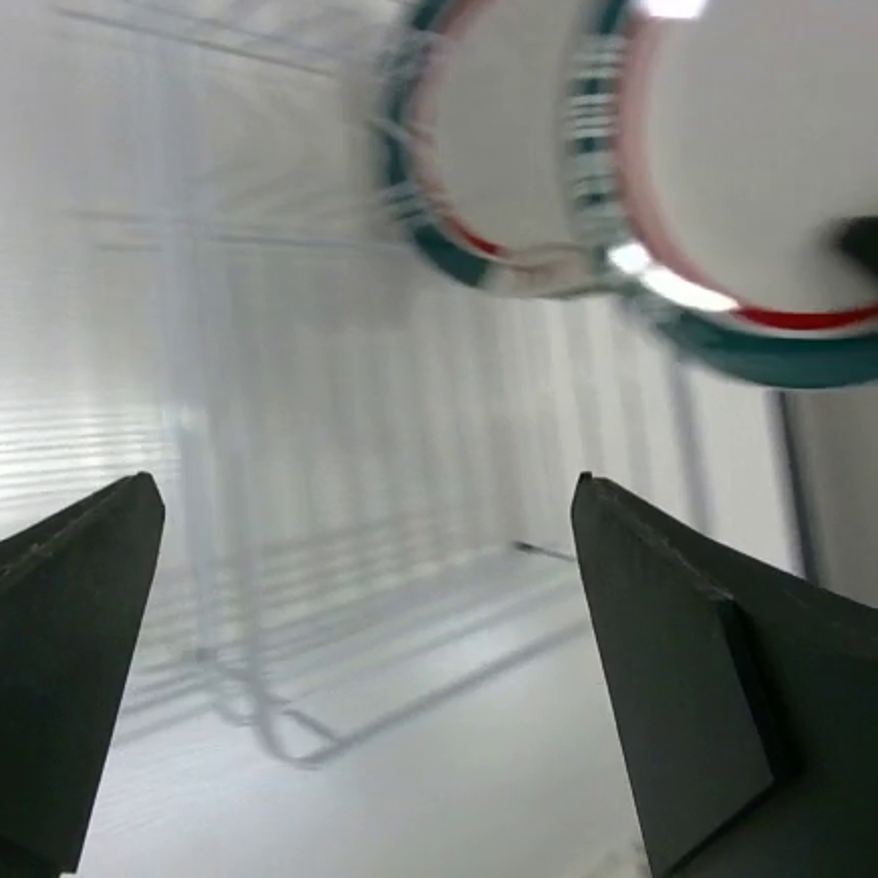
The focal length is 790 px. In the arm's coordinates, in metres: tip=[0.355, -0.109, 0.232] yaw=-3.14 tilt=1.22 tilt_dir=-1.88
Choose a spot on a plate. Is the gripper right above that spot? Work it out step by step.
Plate: at (790, 73)
Going straight down, the gripper lands at: (24, 543)
Offset right in the image ≈ 0.165 m
Offset up in the image ≈ 0.153 m
Image right, in the arm's axes = (cos(yaw), sin(yaw)) = (cos(-3.14), sin(-3.14)) = (-1.000, -0.002)
Image up, in the arm's axes = (-sin(yaw), cos(yaw)) = (0.002, -1.000)
Move = offset right * image right + offset up * image up = 0.165 * (-1.000, -0.002) + 0.153 * (0.002, -1.000) = (-0.165, -0.153) m
Target = tip + move = (0.355, -0.109) + (-0.165, -0.153) = (0.190, -0.262) m
Length of the move = sqrt((-0.165)^2 + (-0.153)^2) = 0.225 m
Lined up (within 0.02 m)? 0.225 >= 0.02, so no
